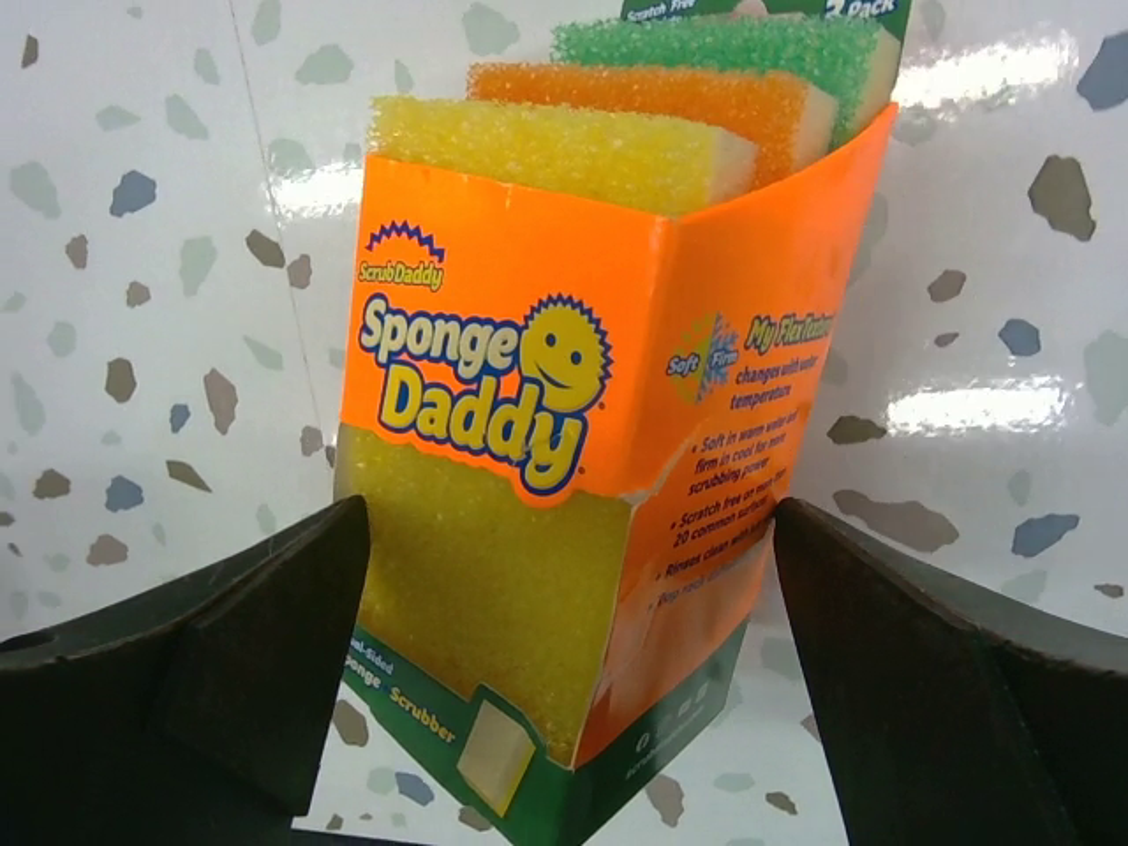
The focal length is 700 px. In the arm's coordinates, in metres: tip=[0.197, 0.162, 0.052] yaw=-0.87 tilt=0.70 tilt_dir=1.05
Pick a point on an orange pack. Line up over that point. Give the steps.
Orange pack: pixel (561, 356)
Spot straight below the gripper: (571, 517)
Offset right in the picture: about 0.009 m
Offset up in the picture: about 0.038 m
Picture right, in the arm's axes = (cos(yaw), sin(yaw)) = (cos(-0.87), sin(-0.87)) = (0.645, -0.764)
Picture up, in the arm's axes = (-sin(yaw), cos(yaw)) = (0.764, 0.645)
Move = offset right * picture right + offset up * picture up = 0.009 * (0.645, -0.764) + 0.038 * (0.764, 0.645) = (0.035, 0.018) m
New position = tip + move = (0.197, 0.162) + (0.035, 0.018) = (0.232, 0.180) m
Distance to move = sqrt(0.035^2 + 0.018^2) = 0.039 m
Lined up already (within 0.02 m)? 0.039 >= 0.02, so no
